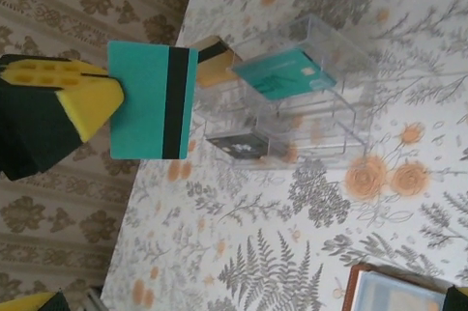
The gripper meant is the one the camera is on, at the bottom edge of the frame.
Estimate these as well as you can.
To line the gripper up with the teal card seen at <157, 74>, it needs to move 6.1 cm to the left.
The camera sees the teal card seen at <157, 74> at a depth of 23.9 cm.
